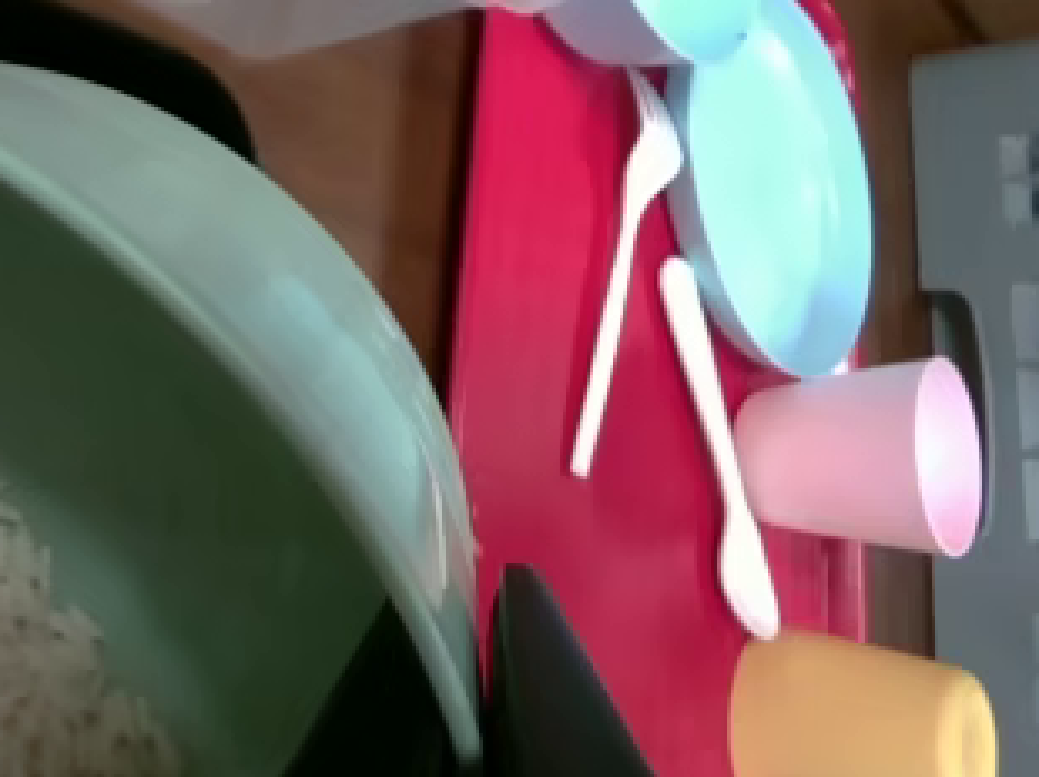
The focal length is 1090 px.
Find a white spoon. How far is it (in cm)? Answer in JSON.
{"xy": [742, 564], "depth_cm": 43.6}
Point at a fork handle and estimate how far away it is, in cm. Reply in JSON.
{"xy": [638, 199], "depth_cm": 40.9}
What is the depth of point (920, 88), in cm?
71.1
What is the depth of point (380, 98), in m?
0.334
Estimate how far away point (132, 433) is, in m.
0.118
